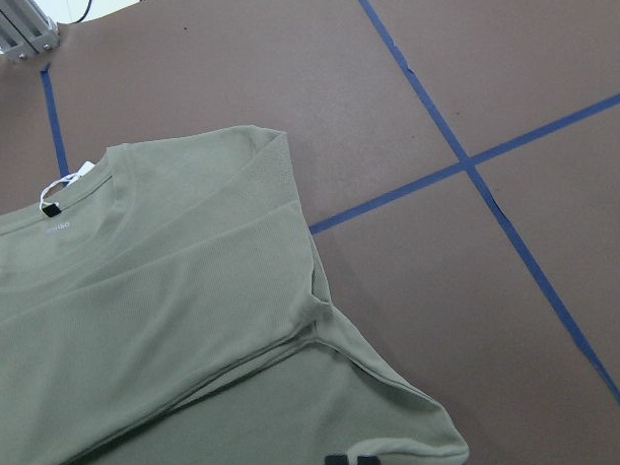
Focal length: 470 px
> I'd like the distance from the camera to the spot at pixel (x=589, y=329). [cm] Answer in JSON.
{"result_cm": 39.3}
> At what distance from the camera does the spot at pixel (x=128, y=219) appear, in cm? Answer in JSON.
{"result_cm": 49.2}
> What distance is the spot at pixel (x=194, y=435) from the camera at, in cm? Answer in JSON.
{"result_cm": 40.0}
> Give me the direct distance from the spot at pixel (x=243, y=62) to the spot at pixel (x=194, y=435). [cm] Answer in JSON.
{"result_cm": 40.6}
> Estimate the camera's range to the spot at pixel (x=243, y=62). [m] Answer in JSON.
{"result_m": 0.556}
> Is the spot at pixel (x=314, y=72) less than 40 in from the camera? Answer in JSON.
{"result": true}
